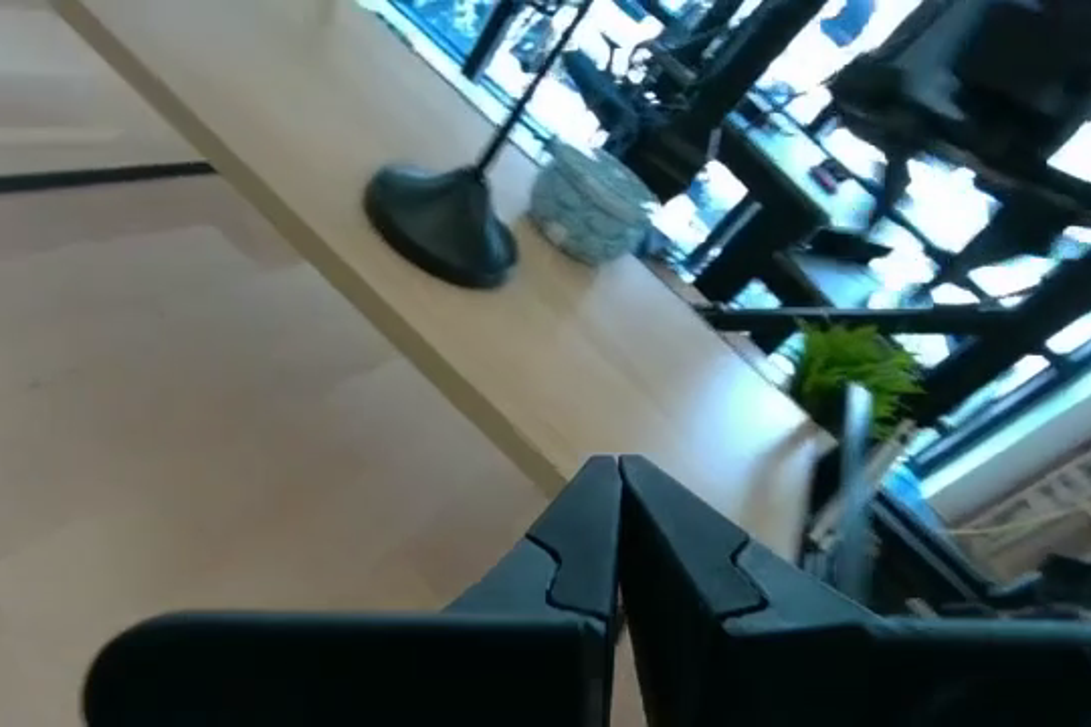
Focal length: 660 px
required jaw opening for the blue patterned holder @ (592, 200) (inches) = 2.4
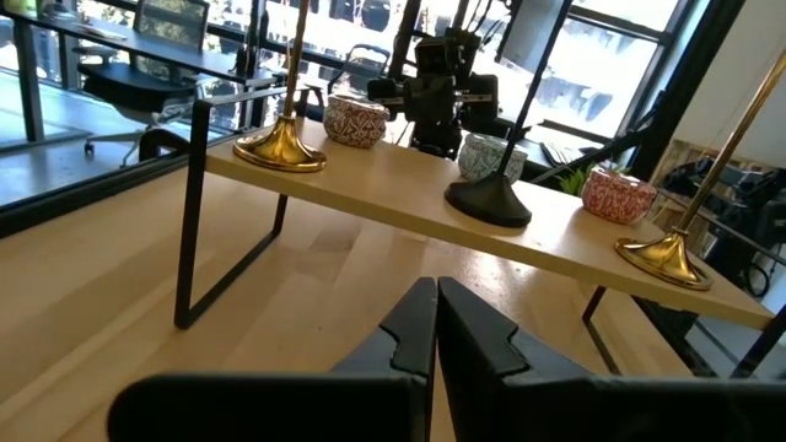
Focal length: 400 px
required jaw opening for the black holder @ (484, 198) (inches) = 2.2
